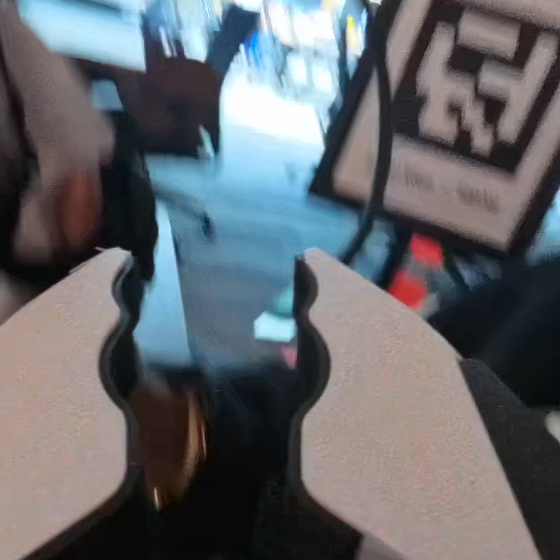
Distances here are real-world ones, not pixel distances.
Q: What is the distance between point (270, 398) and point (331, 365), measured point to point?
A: ~21.3 centimetres
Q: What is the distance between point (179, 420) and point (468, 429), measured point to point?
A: ~17.8 centimetres
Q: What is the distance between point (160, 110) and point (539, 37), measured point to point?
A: ~169.6 centimetres
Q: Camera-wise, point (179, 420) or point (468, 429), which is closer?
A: point (468, 429)
